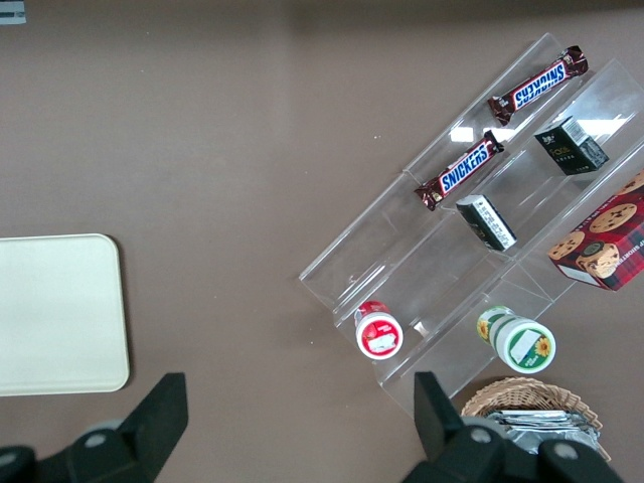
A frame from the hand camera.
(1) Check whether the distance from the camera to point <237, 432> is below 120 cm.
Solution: yes
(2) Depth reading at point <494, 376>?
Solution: 64.0 cm
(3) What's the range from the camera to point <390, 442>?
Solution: 65.2 cm
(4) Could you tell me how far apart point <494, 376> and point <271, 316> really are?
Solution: 36.8 cm
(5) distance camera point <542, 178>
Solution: 60.4 cm
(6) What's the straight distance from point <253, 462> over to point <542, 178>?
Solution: 64.0 cm
